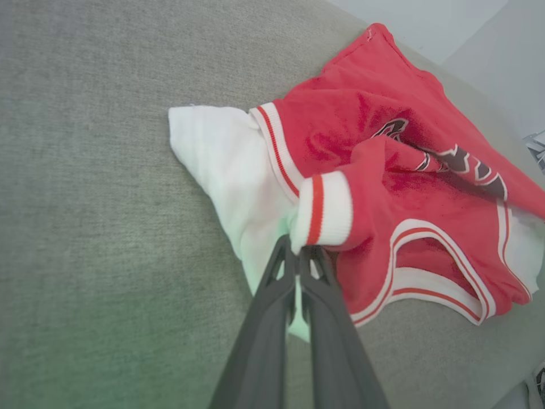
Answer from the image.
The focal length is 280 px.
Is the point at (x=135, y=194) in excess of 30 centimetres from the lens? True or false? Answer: false
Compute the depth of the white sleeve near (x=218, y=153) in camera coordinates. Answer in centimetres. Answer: 13.7 centimetres.
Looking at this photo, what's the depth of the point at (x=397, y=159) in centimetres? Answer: Somewhere near 19.1 centimetres.
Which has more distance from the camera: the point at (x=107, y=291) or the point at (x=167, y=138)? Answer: That would be the point at (x=167, y=138).
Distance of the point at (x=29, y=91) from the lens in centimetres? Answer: Somewhere near 12.2 centimetres.
